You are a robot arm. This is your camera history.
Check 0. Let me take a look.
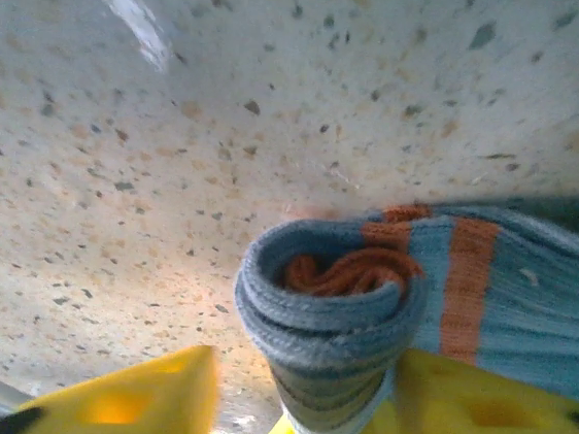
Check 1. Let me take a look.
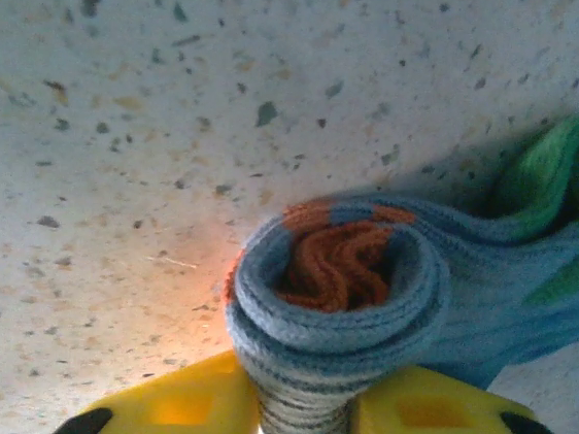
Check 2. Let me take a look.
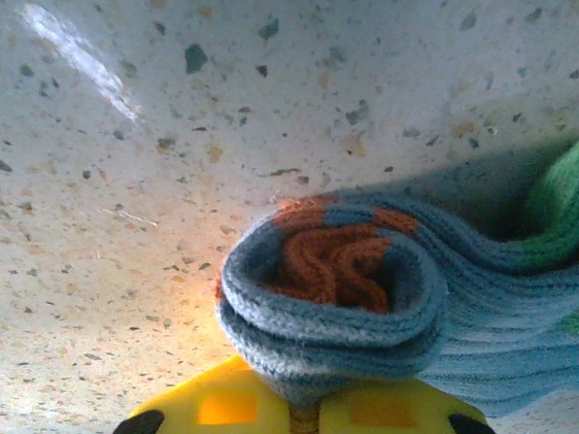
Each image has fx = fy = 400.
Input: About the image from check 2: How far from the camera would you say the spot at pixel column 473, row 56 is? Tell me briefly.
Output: I'd say 6.1 centimeters.
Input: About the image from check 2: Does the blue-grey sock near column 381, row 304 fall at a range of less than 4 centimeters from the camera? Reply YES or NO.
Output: NO
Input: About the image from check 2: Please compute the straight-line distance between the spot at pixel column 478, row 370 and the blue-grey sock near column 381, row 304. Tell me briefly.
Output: Close to 4.6 centimeters.
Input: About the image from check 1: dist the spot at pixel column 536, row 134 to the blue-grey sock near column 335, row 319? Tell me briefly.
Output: Estimated: 6.1 centimeters.
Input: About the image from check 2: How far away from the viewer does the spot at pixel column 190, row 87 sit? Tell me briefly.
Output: Estimated at 6.3 centimeters.
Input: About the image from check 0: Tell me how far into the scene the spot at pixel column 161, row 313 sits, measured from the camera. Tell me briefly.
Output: Looks like 12.0 centimeters.
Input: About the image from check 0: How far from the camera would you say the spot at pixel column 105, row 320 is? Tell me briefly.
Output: Depth: 12.4 centimeters.
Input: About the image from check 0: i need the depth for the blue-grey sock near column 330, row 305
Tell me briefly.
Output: The camera is 7.2 centimeters from the blue-grey sock near column 330, row 305.
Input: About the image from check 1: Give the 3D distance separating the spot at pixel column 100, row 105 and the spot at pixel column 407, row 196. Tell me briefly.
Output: 6.1 centimeters or so.
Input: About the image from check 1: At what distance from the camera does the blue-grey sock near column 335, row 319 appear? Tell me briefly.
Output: Close to 6.5 centimeters.
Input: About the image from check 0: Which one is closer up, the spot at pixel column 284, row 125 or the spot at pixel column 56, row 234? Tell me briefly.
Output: It looks like the spot at pixel column 284, row 125 is nearer.
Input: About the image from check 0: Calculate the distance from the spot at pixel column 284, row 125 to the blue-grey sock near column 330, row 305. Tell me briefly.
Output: The distance is about 3.4 centimeters.
